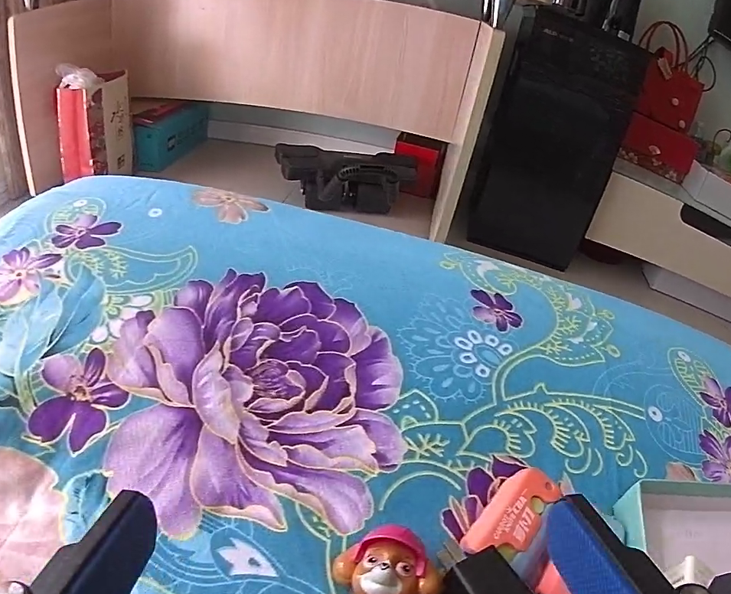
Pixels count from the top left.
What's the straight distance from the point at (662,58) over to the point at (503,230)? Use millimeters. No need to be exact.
Around 798 millimeters

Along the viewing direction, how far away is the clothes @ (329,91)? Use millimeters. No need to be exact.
This photo doesn't show any clothes.

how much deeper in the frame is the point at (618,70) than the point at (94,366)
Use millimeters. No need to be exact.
Around 701 millimeters

